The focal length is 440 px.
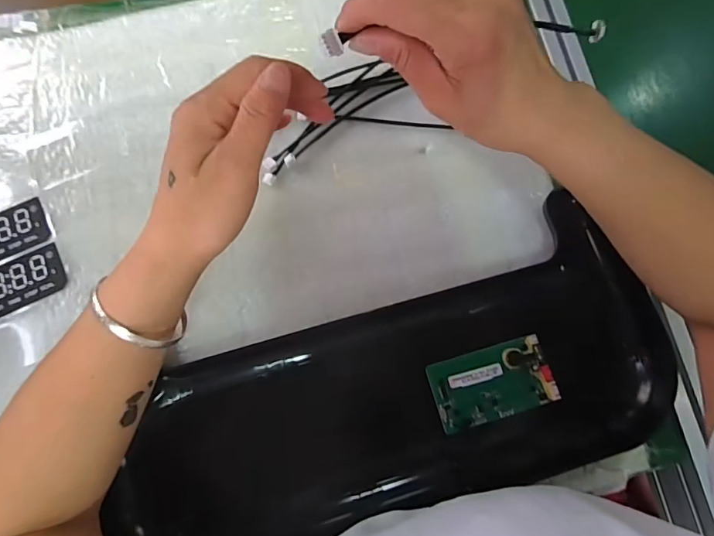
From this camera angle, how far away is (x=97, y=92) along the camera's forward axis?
0.470m

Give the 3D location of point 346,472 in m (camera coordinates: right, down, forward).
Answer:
(-0.011, 0.211, 0.460)

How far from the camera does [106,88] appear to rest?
1.551 ft

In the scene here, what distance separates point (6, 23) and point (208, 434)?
515mm

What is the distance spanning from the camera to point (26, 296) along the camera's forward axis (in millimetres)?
414

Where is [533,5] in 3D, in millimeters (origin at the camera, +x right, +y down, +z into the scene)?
(211, -315, 526)

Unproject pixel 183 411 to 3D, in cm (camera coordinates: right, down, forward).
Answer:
(-15.9, 13.2, 40.9)

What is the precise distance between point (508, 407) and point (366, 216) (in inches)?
8.67

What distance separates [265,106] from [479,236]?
0.921 feet

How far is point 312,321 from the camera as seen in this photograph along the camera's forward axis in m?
0.417

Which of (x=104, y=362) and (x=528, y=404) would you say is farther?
(x=528, y=404)

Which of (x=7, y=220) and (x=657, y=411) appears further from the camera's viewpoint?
(x=7, y=220)

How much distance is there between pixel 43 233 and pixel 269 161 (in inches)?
8.95

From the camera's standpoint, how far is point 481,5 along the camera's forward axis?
0.194 meters

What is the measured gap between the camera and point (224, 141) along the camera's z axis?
0.219 m

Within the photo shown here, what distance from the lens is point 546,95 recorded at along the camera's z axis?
0.222 meters

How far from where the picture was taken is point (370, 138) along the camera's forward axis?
0.466 meters

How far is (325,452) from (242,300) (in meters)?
0.183

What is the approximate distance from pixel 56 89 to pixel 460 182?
436 mm

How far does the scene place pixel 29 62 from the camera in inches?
18.96

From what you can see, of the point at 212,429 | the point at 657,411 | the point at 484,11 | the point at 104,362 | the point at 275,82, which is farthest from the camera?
the point at 212,429

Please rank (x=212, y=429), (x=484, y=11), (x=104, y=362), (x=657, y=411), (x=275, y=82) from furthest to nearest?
1. (x=212, y=429)
2. (x=657, y=411)
3. (x=104, y=362)
4. (x=275, y=82)
5. (x=484, y=11)
